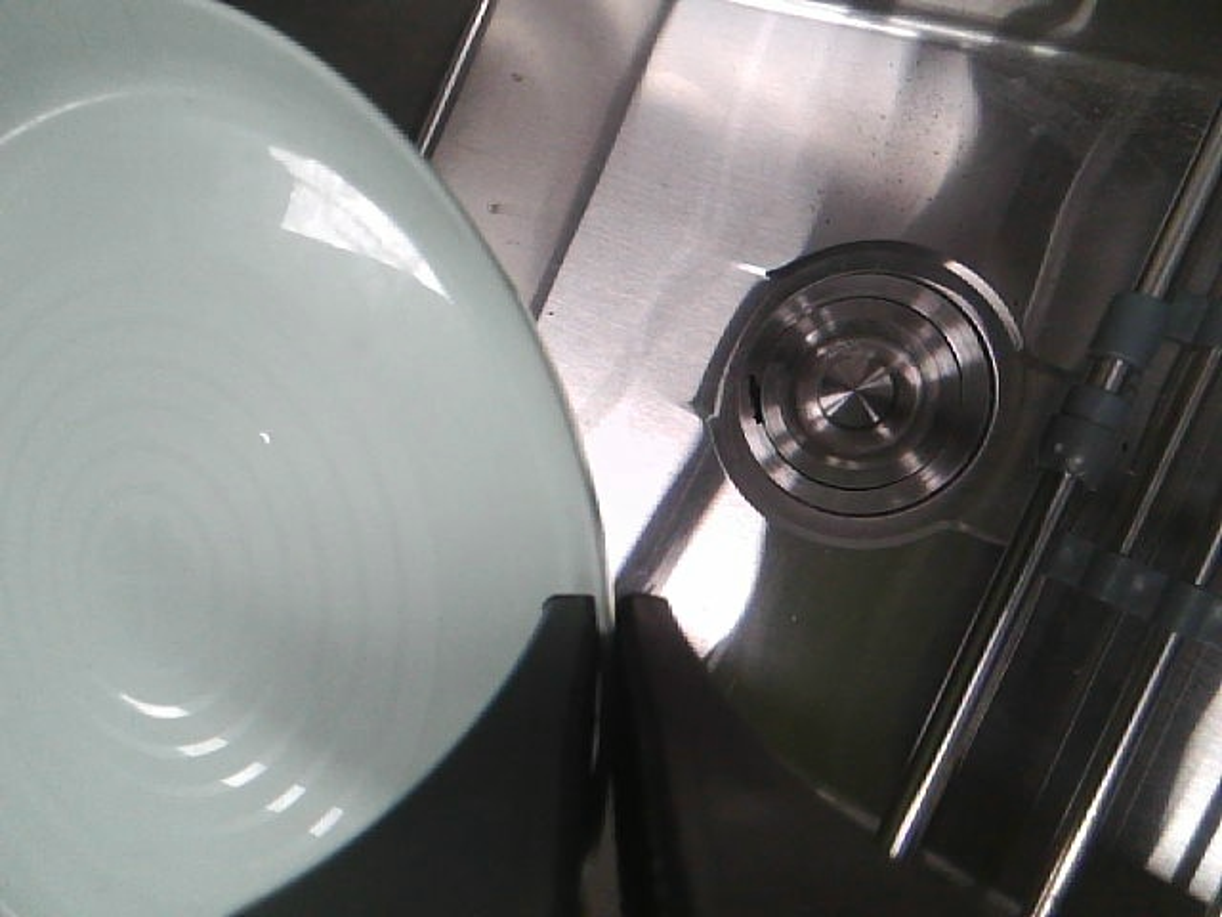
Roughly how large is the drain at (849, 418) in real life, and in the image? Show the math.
True span ≈ 12.8 cm
Opposite edges: (807, 528), (915, 248)
Span in pixels = √((915 - 807)² + (528 - 248)²) = 300 px
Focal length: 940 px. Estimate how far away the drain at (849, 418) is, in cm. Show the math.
Depth = focal length × true span / span in pixels = 940 × 12.8 / 300 = 40.1 cm
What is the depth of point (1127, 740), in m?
0.298
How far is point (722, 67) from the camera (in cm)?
45.4
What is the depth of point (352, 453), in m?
0.153
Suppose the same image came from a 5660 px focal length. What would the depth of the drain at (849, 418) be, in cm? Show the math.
Depth = focal length × true span / span in pixels = 5660 × 12.8 / 300 = 241.5 cm
